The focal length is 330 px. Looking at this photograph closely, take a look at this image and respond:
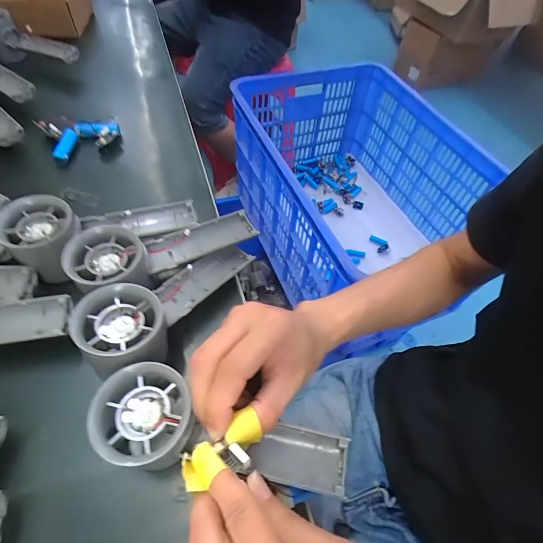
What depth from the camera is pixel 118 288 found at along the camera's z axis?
24.0 cm

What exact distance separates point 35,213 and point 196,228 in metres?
0.14

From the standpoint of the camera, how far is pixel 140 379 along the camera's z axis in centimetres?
21.2

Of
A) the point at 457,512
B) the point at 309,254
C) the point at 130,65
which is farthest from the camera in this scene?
the point at 130,65

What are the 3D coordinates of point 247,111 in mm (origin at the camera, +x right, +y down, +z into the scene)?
(-50, -335, 684)

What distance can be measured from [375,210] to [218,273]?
2.332 feet

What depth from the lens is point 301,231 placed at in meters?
0.61

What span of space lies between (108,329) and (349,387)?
0.32 m

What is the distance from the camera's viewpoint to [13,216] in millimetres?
270

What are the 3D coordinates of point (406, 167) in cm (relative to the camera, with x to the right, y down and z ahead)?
(33.7, -25.8, 81.8)

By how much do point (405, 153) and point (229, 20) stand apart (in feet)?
2.35

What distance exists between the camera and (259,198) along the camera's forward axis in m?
0.79

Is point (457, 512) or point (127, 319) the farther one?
point (457, 512)

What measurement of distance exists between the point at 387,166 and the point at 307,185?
0.728ft

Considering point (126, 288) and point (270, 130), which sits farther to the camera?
point (270, 130)

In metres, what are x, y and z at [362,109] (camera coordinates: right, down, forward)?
(0.249, -0.445, 0.901)

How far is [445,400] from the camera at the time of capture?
0.34m

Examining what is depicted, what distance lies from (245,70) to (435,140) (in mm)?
658

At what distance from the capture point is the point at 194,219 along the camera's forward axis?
324 millimetres

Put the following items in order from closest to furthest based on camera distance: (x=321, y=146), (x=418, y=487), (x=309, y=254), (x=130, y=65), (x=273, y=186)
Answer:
(x=418, y=487) < (x=309, y=254) < (x=273, y=186) < (x=130, y=65) < (x=321, y=146)

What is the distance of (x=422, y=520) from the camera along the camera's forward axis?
1.016ft

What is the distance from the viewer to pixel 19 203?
10.74 inches

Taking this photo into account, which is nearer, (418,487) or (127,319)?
(127,319)
